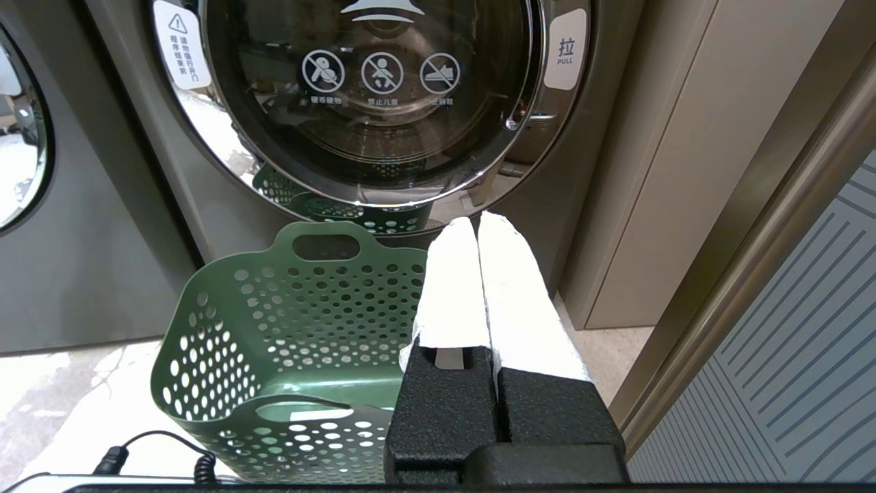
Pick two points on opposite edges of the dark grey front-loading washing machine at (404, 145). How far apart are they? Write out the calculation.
True size ≈ 65.6 cm
Edges: (153, 145), (599, 145)
Apparent size = 599 - 153 = 446 px
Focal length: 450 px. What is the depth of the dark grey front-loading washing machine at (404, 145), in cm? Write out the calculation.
Depth = focal length × true size / apparent size = 450 × 65.6 / 446 = 66.2 cm
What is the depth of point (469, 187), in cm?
67.7
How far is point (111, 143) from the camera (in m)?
0.63
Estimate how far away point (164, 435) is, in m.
0.77
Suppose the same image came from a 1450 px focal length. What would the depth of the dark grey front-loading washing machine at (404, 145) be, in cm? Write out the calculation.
Depth = focal length × true size / apparent size = 1450 × 65.6 / 446 = 213.3 cm
